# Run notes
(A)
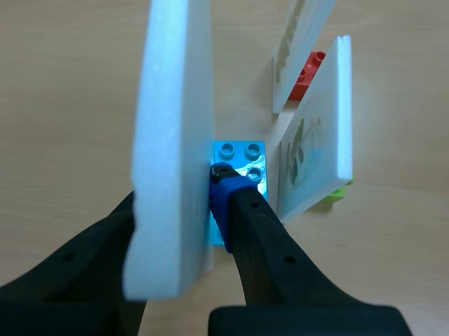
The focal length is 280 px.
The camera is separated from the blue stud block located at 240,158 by 6.4 in.
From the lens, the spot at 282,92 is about 7.4 in away.
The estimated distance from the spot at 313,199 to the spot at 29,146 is 8.2 in.
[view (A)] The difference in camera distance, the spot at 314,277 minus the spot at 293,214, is -3.9 in.
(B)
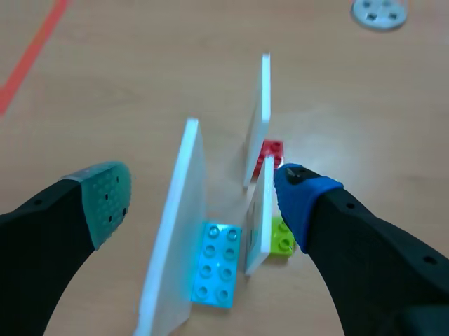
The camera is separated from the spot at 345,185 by 11.6 in.
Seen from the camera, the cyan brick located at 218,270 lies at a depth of 9.1 in.
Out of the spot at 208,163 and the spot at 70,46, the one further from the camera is the spot at 70,46.
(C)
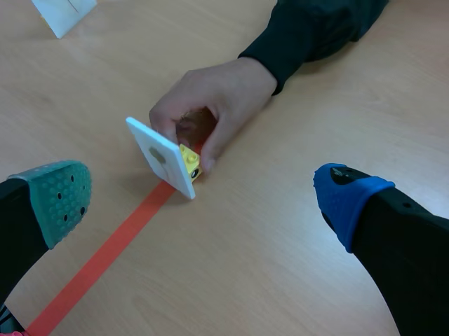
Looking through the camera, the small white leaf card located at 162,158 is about 9.6 in away.
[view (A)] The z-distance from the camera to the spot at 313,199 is 5.0 in.
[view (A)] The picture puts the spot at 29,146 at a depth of 8.1 in.
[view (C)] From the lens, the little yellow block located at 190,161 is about 10.9 in away.
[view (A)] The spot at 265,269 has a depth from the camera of 2.5 in.
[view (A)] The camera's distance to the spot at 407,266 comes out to 7.6 in.
